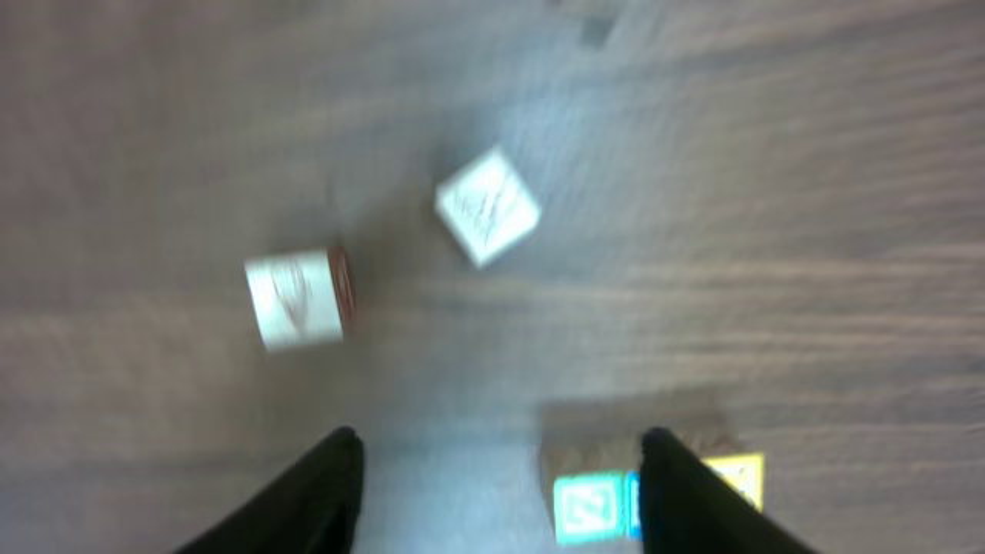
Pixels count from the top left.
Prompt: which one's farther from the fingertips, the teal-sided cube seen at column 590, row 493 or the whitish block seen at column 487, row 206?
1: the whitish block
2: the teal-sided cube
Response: 2

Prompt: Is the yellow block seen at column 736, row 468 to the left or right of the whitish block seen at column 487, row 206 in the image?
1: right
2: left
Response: 1

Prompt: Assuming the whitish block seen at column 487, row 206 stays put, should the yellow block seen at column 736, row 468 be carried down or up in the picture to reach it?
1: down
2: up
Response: 2

